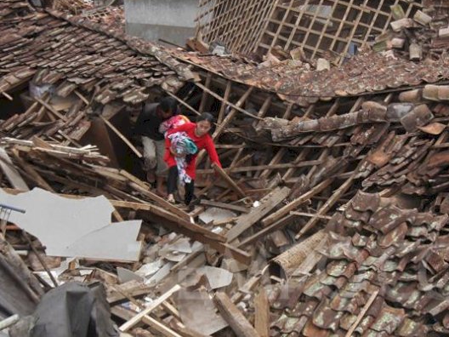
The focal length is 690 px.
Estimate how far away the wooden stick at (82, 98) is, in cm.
1010.2
